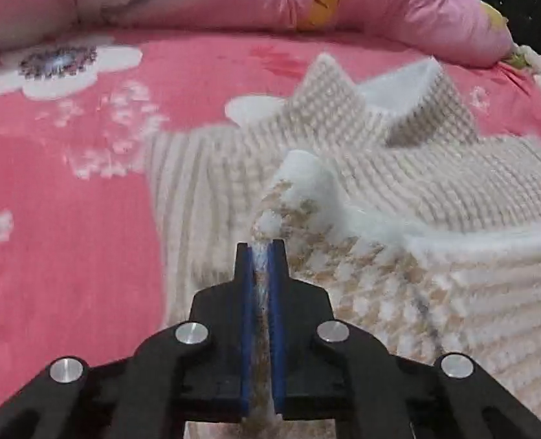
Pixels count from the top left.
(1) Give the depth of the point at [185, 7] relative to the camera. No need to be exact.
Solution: approximately 59 cm
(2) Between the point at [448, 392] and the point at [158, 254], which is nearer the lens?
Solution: the point at [448, 392]
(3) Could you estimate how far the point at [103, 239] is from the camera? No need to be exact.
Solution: approximately 27 cm
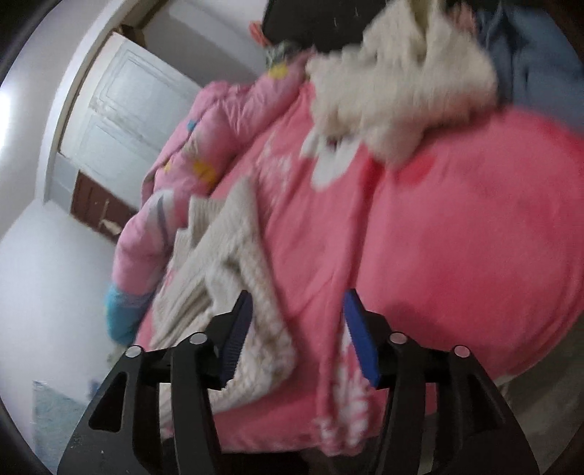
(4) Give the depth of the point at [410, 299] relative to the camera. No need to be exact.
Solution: approximately 12 cm
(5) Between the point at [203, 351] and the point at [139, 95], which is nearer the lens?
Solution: the point at [203, 351]
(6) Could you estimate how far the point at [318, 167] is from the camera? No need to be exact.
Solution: approximately 32 cm
